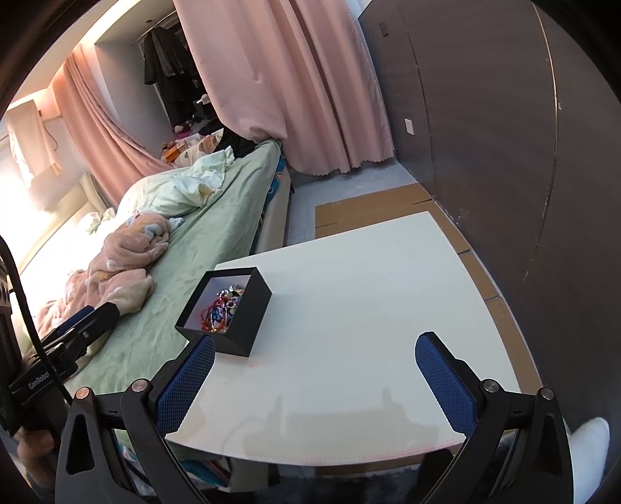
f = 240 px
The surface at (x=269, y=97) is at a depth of 1251 mm.
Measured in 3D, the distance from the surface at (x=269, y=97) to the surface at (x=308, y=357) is 1583 mm.
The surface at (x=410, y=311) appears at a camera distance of 267 mm.
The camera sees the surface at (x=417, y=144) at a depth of 1085 mm.
